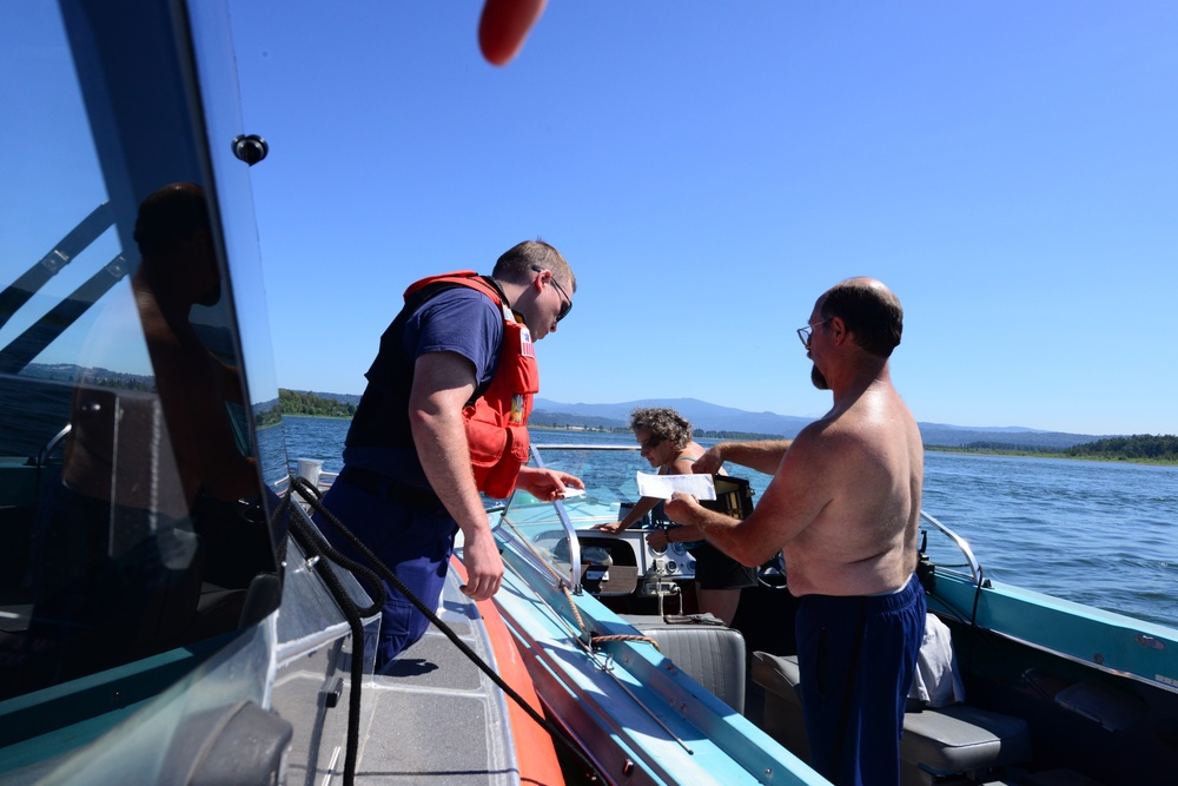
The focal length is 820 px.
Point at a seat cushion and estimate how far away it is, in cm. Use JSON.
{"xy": [963, 739], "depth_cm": 275.0}
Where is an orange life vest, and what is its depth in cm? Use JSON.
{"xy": [500, 397], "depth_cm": 217.7}
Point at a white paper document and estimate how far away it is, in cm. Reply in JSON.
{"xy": [676, 484], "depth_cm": 270.8}
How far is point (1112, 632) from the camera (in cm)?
284.1
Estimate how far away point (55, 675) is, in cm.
95.6
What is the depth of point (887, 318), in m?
2.342
